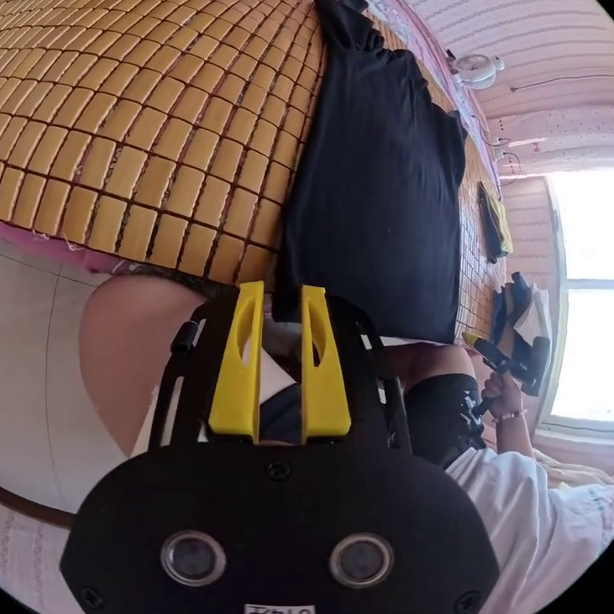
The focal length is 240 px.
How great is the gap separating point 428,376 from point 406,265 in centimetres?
32.6

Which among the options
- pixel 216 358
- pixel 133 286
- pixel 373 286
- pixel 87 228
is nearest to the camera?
pixel 216 358

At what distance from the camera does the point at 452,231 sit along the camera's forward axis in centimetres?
42.3

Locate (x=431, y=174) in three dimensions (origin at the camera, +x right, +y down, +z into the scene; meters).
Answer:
(0.240, -0.241, 0.367)

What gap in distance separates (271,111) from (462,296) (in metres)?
0.54

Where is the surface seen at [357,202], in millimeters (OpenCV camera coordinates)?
(57, -114, 242)

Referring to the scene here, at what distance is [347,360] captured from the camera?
3.28 inches

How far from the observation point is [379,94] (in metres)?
0.27

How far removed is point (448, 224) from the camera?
40.9 cm

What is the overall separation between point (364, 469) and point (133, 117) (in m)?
0.23

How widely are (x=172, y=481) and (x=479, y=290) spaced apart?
0.78 m

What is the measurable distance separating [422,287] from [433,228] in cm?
11.5

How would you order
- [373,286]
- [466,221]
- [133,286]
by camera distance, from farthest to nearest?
[466,221] → [373,286] → [133,286]

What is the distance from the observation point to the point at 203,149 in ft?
0.47

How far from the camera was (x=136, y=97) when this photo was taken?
0.10m

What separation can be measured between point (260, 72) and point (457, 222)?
1.567 feet

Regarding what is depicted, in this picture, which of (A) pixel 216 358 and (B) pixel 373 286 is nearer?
(A) pixel 216 358

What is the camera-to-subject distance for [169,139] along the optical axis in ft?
0.41

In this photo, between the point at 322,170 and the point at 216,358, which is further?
the point at 322,170

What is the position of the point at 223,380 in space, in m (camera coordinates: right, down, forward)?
(-0.027, 0.024, 0.073)

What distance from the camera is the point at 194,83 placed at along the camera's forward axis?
4.89 inches

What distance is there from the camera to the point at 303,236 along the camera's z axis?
7.97 inches

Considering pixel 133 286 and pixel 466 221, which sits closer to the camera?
pixel 133 286
